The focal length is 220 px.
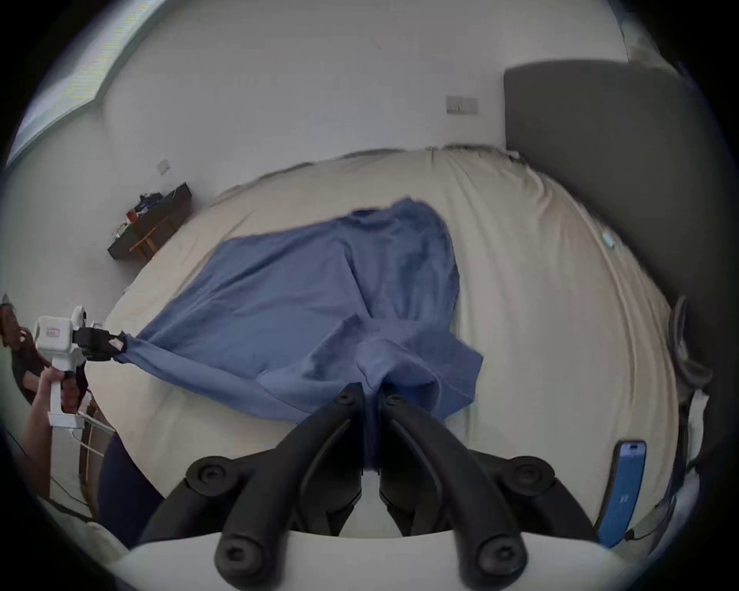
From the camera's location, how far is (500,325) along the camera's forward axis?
252mm

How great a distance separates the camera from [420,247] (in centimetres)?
35.2

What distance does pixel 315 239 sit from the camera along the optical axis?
444 mm

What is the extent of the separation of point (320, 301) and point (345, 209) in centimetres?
34.1

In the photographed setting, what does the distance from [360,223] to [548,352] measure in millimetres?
398

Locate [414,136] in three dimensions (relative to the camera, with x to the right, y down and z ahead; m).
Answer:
(0.248, -0.870, 0.975)

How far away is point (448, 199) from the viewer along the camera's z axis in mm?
504

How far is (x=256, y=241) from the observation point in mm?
507

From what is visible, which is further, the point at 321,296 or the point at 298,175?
the point at 298,175

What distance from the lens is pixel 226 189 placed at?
50.11 inches

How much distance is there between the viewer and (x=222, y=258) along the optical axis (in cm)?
49.6

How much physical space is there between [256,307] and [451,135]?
1253 millimetres

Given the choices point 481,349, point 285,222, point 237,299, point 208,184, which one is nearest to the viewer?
point 481,349

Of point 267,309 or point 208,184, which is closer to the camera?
point 267,309

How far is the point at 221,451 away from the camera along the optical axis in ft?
0.640

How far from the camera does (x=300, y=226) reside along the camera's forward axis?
0.514 metres

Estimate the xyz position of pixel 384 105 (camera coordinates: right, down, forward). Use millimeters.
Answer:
(80, -995, 856)

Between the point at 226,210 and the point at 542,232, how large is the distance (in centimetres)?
120.9

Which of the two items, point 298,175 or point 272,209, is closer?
point 272,209

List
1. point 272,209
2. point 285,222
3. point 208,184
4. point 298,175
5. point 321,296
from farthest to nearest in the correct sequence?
1. point 208,184
2. point 298,175
3. point 272,209
4. point 285,222
5. point 321,296

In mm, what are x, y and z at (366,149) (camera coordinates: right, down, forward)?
(-15, -830, 1062)

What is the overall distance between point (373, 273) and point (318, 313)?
0.334 ft

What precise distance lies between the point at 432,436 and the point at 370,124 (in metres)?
1.314
